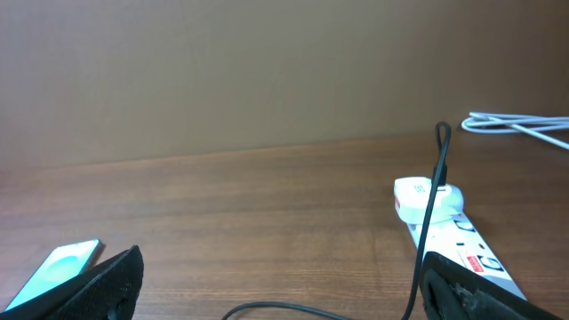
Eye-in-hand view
1. Approach-axis distance from fingertips to the red sticker at (x=473, y=260), please. Tell me briefly.
Looks like 138 mm.
2. Should the jaws be shifted right to match up with the red sticker at (x=473, y=260)?
yes
